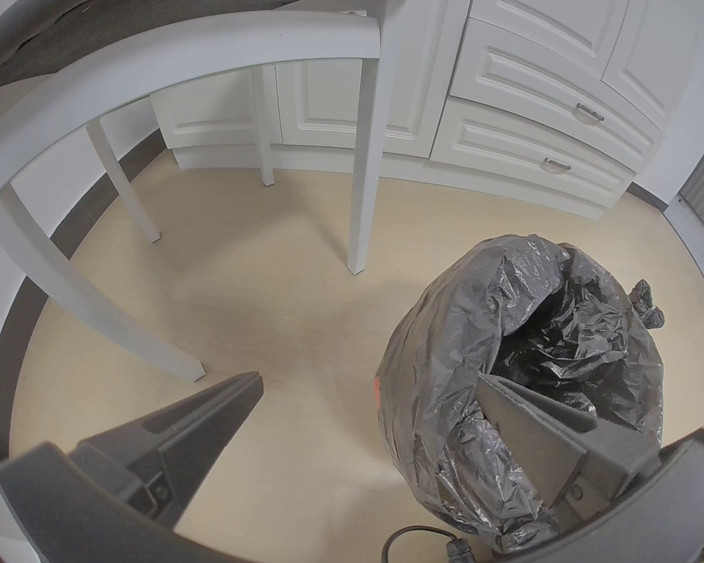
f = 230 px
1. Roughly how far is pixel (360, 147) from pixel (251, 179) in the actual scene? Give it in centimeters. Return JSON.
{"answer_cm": 49.1}
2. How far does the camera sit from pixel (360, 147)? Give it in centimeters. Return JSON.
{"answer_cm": 24.7}
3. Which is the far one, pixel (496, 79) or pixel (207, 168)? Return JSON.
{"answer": "pixel (207, 168)"}
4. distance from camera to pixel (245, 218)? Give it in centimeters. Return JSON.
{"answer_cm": 52.0}
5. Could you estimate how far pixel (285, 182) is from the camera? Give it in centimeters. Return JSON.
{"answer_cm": 60.7}
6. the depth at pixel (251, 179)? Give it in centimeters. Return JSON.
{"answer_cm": 61.0}
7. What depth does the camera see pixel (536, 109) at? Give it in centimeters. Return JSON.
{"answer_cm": 38.0}
